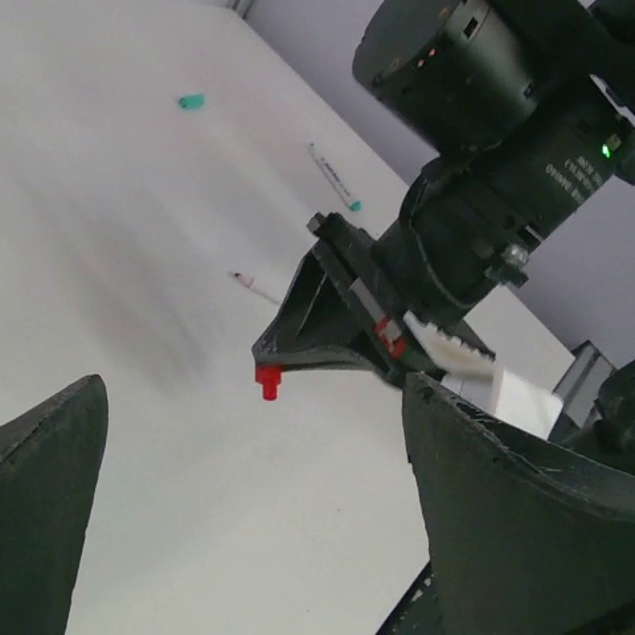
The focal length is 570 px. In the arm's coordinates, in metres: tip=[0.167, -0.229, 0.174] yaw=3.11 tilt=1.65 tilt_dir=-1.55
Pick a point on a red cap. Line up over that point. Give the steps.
Red cap: pixel (267, 373)
Going straight down, the gripper lands at: (74, 593)
Gap right in the image ≈ 0.075 m
Gap up in the image ≈ 0.123 m
Image right, in the arm's axes = (cos(yaw), sin(yaw)) = (cos(3.11), sin(3.11)) = (-1.000, 0.032)
Image up, in the arm's axes = (-sin(yaw), cos(yaw)) = (-0.032, -1.000)
Move = gap right × image right + gap up × image up = 0.075 × (-1.000, 0.032) + 0.123 × (-0.032, -1.000) = (-0.079, -0.121) m
Target = tip + move = (0.167, -0.229) + (-0.079, -0.121) = (0.088, -0.350) m
Distance to move = √((-0.079)² + (-0.121)²) = 0.145 m
Already lined up (within 0.02 m)? 0.145 ≥ 0.02, so no
